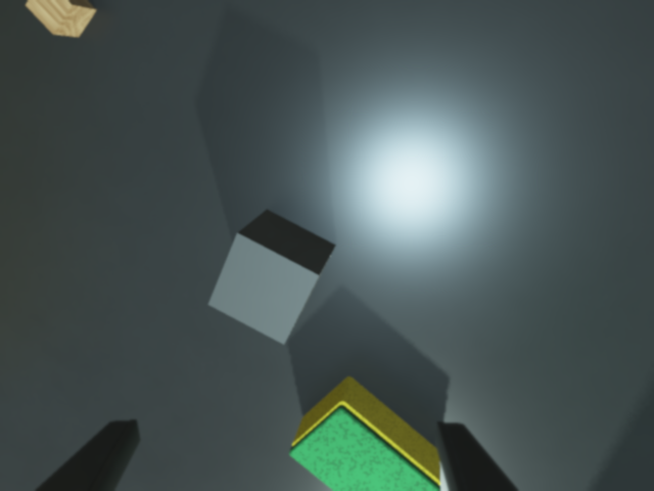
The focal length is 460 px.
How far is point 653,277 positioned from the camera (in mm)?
267

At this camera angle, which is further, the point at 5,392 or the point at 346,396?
the point at 5,392

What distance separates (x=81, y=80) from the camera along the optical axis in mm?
298

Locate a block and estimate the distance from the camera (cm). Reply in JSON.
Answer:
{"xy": [62, 14], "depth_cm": 26.4}

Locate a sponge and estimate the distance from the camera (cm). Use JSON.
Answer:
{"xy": [364, 445], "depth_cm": 30.1}

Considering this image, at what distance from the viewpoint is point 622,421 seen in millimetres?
300

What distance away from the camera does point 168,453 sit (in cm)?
39.3

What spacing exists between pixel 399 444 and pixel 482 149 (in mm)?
195

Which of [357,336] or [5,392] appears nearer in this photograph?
[357,336]

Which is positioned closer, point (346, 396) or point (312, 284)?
point (312, 284)

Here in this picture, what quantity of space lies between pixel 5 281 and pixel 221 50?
0.256 metres

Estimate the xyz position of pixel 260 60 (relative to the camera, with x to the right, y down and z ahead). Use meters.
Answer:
(-0.039, -0.108, 0.271)

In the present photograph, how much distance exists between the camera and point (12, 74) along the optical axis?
12.05 inches

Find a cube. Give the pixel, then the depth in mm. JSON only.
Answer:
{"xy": [271, 274], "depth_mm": 259}

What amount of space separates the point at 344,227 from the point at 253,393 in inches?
6.00

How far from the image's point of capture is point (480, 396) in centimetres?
31.5

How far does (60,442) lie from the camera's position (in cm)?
41.6

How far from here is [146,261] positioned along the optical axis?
0.333 meters

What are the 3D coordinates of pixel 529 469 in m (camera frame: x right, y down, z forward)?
(0.142, 0.156, 0.326)

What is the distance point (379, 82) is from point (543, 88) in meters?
0.087
